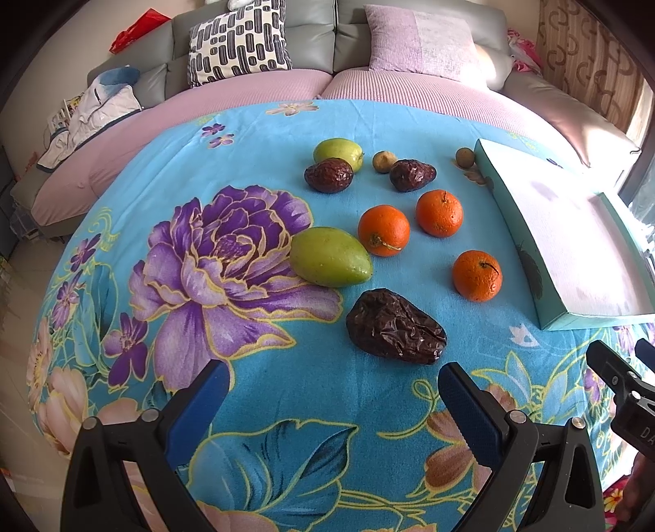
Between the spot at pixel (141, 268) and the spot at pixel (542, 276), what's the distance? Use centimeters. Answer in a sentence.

The distance separating the spot at pixel (141, 268) and the spot at pixel (542, 276) is roughly 31.9 cm.

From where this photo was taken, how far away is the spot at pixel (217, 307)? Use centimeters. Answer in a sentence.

The distance between the lens and the spot at pixel (217, 307) is 15.2 cm.

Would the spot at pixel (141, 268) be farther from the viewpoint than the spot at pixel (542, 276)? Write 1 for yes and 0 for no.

1

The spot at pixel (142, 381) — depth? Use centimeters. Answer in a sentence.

Along the camera's viewing axis, the spot at pixel (142, 381) is 12.4 cm out.

